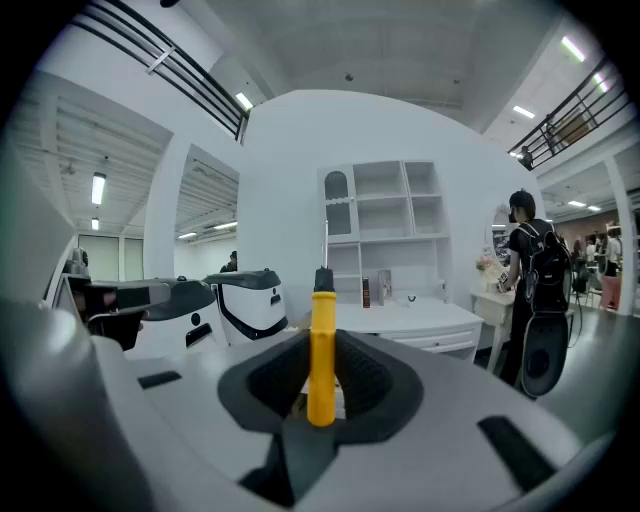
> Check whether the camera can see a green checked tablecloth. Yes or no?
no
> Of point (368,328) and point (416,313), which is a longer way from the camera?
point (416,313)
